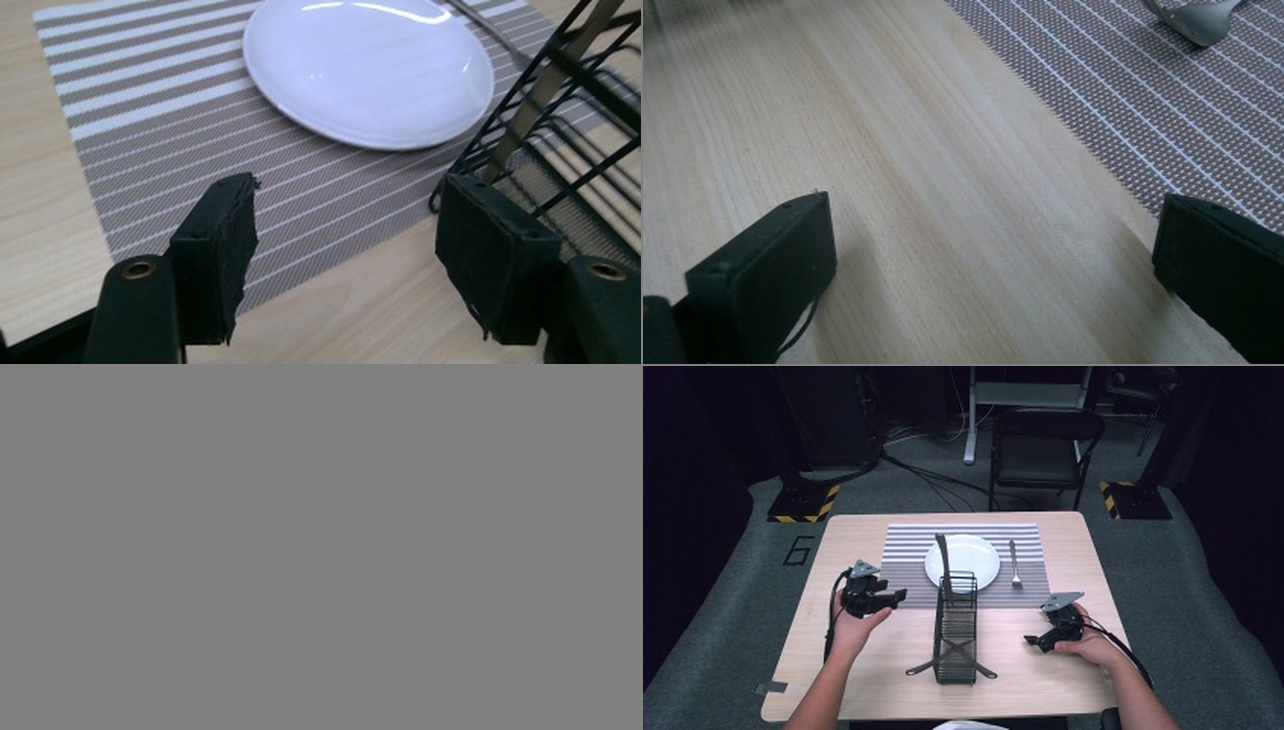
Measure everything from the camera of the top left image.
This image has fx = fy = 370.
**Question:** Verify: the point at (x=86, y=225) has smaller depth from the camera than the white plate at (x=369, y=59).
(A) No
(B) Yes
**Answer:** (B)

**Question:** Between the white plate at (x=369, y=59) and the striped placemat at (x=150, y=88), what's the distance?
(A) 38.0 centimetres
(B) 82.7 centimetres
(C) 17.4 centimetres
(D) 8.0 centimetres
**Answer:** (C)

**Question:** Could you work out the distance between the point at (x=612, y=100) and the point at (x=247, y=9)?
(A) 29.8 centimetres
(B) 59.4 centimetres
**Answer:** (A)

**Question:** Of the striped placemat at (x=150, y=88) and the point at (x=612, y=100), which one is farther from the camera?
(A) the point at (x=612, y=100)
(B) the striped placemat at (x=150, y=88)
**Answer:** (B)

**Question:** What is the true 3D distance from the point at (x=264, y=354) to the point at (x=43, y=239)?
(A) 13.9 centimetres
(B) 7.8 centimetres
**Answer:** (A)

